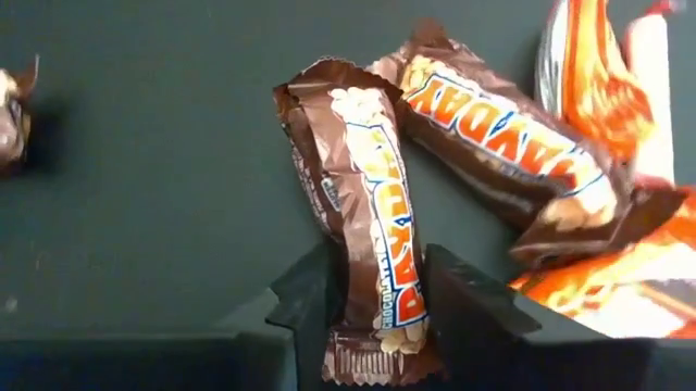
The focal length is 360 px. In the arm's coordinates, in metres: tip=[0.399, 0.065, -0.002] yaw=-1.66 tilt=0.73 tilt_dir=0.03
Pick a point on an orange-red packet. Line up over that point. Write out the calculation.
Orange-red packet: pixel (598, 88)
Going straight down, the gripper lands at: (384, 258)
Offset right in the image ~ 0.064 m
Offset up in the image ~ 0.045 m
Image right, in the arm's axes = (cos(yaw), sin(yaw)) = (cos(-1.66), sin(-1.66)) = (-0.089, -0.996)
Image up, in the arm's axes = (-sin(yaw), cos(yaw)) = (0.996, -0.089)
Move = offset right * image right + offset up * image up = 0.064 * (-0.089, -0.996) + 0.045 * (0.996, -0.089) = (0.039, -0.068) m
Goal = tip + move = (0.399, 0.065) + (0.039, -0.068) = (0.438, -0.003) m
Length of the move = sqrt(0.039**2 + (-0.068)**2) = 0.078 m
Lined up before the move (within 0.02 m)? 0.078 >= 0.02, so no
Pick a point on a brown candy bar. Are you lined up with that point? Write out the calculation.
Brown candy bar: pixel (364, 186)
Going straight down, the gripper lands at: (384, 258)
Offset right in the image ~ -0.004 m
Offset up in the image ~ 0.015 m
Image right, in the arm's axes = (cos(yaw), sin(yaw)) = (cos(-1.66), sin(-1.66)) = (-0.089, -0.996)
Image up, in the arm's axes = (-sin(yaw), cos(yaw)) = (0.996, -0.089)
Move = offset right * image right + offset up * image up = -0.004 * (-0.089, -0.996) + 0.015 * (0.996, -0.089) = (0.015, 0.003) m
Goal = tip + move = (0.399, 0.065) + (0.015, 0.003) = (0.414, 0.068) m
Length of the move = sqrt(0.015**2 + 0.003**2) = 0.015 m
Lined up (within 0.02 m)? 0.015 < 0.02, so yes
